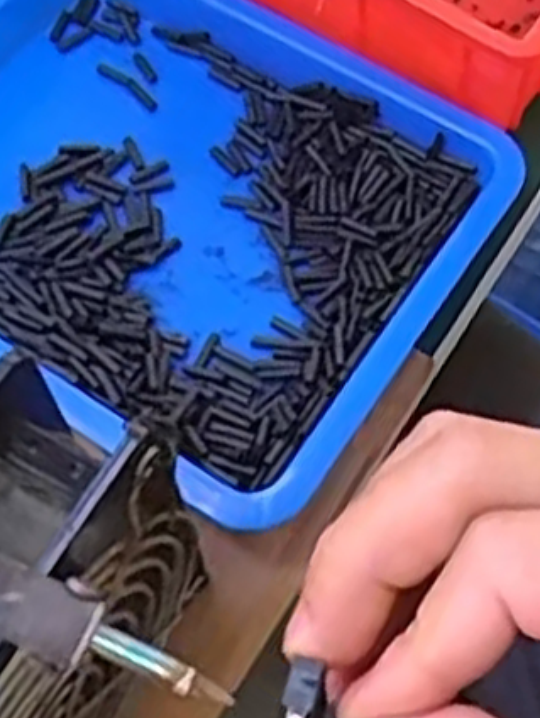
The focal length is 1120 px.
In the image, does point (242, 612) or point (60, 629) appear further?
point (242, 612)

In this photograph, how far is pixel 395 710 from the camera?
22.2 cm

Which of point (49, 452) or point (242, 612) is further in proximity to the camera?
point (242, 612)

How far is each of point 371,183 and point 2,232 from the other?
0.133 m

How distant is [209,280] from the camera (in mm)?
397

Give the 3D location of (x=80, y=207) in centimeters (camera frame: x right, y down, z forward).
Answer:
(-6.8, -5.5, 40.7)

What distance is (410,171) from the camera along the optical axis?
40.8 cm

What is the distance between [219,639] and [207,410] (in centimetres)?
7.0

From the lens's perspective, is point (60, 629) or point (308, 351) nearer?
point (60, 629)

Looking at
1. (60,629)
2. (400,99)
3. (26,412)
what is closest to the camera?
(60,629)

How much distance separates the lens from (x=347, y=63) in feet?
1.359

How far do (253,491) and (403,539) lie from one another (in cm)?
12.3

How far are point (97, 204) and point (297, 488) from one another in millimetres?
136

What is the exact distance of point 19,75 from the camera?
43.9 cm

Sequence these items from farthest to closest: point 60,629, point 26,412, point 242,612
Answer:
point 242,612, point 26,412, point 60,629

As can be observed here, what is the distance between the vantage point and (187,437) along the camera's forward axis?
36.1 centimetres

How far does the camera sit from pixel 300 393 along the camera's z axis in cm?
36.8

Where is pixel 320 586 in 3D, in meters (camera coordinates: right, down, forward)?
(0.010, 0.045, 0.229)

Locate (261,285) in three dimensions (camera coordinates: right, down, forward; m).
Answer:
(-0.003, -0.026, 0.397)

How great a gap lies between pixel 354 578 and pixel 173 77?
271 mm

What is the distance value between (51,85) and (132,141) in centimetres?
4.5

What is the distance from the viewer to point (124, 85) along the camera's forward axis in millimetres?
439

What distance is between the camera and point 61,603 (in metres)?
0.219
